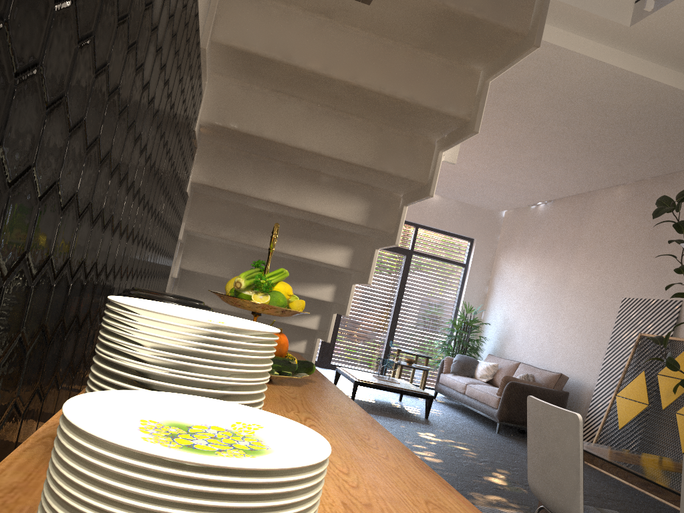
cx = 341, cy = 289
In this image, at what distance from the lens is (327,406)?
1.39m

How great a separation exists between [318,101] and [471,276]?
9.20 m

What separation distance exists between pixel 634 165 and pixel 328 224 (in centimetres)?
538

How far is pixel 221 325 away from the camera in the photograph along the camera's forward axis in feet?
2.19

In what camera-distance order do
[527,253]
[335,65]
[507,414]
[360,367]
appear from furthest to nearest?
[360,367] > [527,253] > [507,414] > [335,65]

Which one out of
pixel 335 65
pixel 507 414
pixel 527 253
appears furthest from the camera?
pixel 527 253

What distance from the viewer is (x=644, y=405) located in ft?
20.8

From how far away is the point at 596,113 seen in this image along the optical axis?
5549 millimetres

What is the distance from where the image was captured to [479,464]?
5396mm

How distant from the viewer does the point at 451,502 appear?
83 centimetres

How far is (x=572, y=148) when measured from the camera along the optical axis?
21.7 ft

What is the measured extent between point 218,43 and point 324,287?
1.49 m

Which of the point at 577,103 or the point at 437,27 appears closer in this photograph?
the point at 437,27

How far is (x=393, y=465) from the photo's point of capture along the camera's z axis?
973mm

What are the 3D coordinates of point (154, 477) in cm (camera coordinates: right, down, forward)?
(-12, 12, 39)

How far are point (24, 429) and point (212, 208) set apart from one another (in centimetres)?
203

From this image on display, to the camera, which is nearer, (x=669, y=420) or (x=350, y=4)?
(x=350, y=4)

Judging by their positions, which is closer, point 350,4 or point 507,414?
point 350,4

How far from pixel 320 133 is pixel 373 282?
8.63 meters

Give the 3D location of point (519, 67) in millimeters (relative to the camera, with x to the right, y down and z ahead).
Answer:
(1495, -1866, 4987)

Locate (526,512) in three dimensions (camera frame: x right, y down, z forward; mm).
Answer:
(1300, 1574, 4163)

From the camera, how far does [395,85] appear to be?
6.18 ft

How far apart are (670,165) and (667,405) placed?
8.47ft
